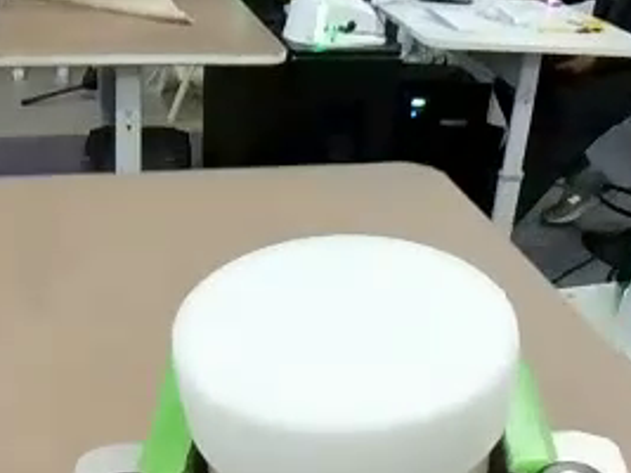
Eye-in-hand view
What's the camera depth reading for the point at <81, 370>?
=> 49.1 cm
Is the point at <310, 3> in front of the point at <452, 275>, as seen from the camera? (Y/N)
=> N
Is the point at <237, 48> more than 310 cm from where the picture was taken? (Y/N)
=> N
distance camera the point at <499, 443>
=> 11.9 cm
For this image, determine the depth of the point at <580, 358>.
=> 53.0 cm
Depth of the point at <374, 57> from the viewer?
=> 173.8 cm
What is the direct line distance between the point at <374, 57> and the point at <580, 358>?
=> 128.9 cm
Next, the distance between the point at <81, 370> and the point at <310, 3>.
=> 133.7 cm
